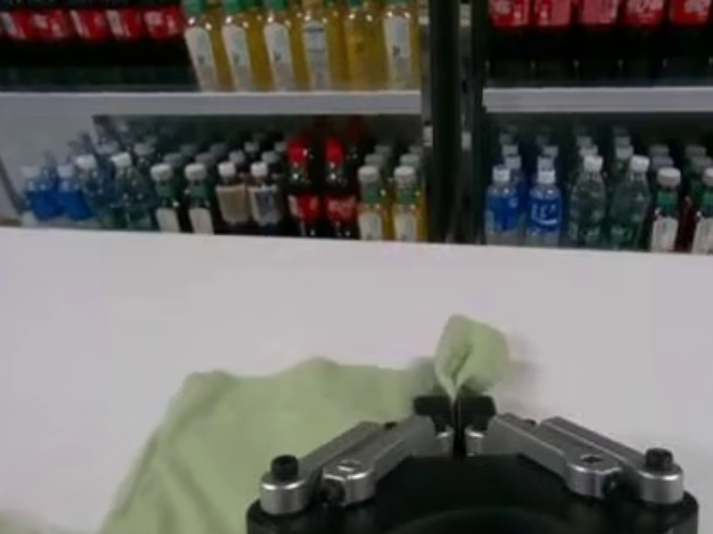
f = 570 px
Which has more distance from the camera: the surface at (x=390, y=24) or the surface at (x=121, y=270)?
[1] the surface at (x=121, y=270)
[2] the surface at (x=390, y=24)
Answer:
[2] the surface at (x=390, y=24)
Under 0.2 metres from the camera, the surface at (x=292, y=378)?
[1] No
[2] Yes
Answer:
[1] No
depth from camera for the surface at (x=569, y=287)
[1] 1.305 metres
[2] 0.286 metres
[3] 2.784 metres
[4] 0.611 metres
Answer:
[2] 0.286 metres
